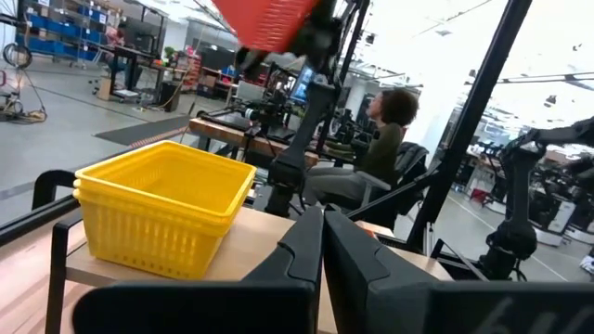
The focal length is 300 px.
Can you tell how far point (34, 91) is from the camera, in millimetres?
4192mm.
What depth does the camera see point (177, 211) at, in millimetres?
214mm.
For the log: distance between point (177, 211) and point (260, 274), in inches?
6.7in.
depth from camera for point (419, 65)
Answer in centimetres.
469.1cm.
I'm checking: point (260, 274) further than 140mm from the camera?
Nope.
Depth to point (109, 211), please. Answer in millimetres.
216mm.
